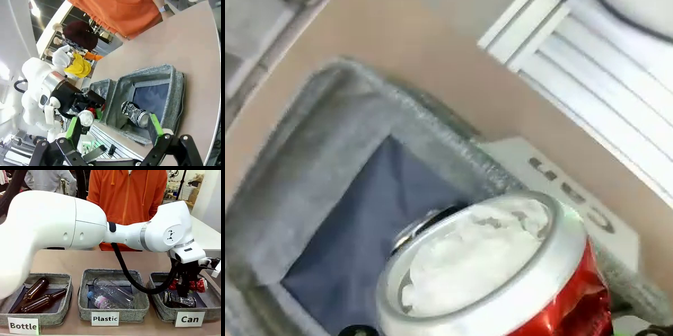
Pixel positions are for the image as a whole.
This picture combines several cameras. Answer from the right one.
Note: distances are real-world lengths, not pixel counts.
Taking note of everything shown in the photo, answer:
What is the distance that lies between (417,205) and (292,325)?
14.8cm

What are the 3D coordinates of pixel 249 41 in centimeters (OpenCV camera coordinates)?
(-69.4, -44.7, 126.5)

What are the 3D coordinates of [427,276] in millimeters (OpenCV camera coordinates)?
(-5, 26, 96)

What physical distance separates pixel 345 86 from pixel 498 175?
130mm

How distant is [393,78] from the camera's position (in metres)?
0.32

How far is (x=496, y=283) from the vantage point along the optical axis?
88 mm

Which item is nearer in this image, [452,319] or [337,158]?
[452,319]

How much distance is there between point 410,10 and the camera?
328 mm

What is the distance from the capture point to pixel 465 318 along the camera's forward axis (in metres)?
0.08

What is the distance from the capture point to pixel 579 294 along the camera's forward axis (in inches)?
3.51

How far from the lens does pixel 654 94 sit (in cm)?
39.4

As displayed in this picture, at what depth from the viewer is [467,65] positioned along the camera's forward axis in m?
0.31

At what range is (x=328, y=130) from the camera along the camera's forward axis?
296mm

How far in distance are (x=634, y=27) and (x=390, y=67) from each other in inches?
10.55

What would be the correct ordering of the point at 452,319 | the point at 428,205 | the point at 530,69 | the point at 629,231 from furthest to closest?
the point at 530,69, the point at 428,205, the point at 629,231, the point at 452,319

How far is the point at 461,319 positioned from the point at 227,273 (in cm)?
28.1

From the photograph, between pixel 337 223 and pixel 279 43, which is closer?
pixel 337 223
